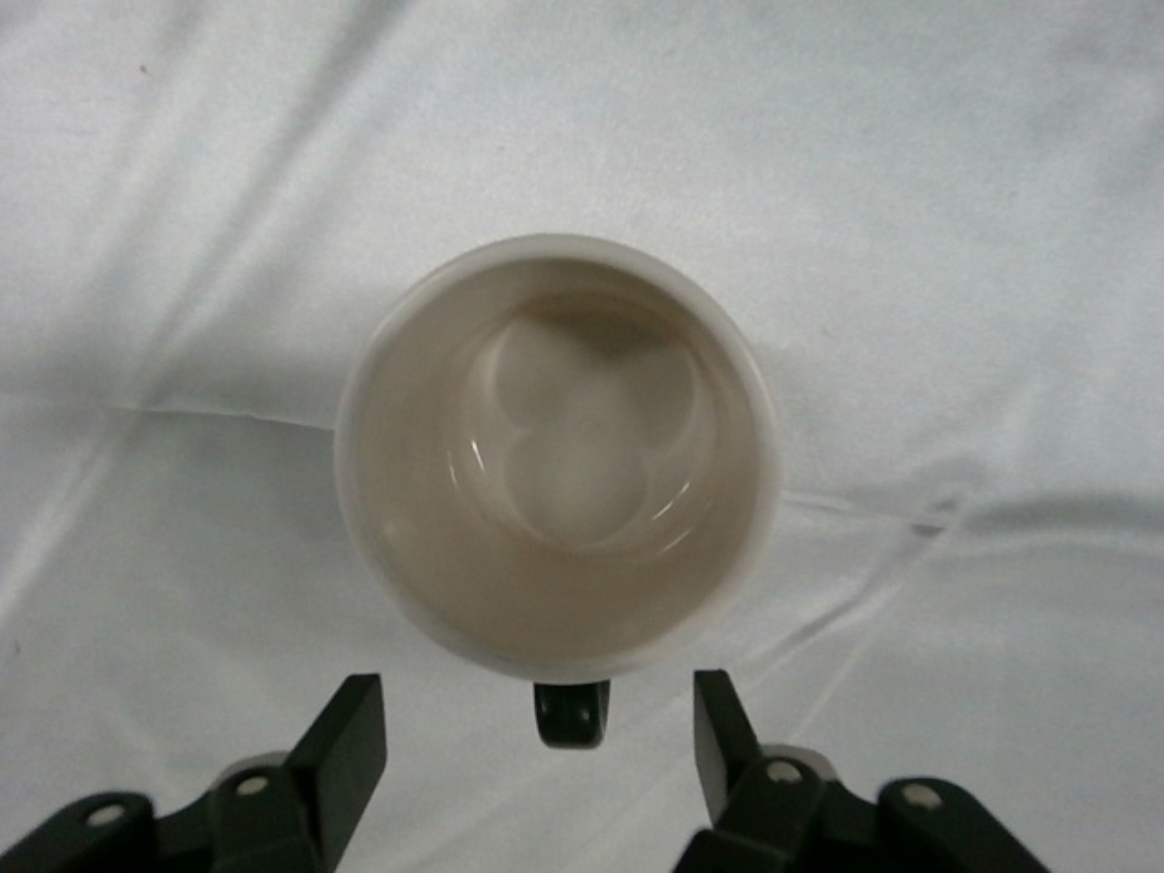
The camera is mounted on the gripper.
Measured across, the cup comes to 102 millimetres.
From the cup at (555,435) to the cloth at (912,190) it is 136 millimetres.
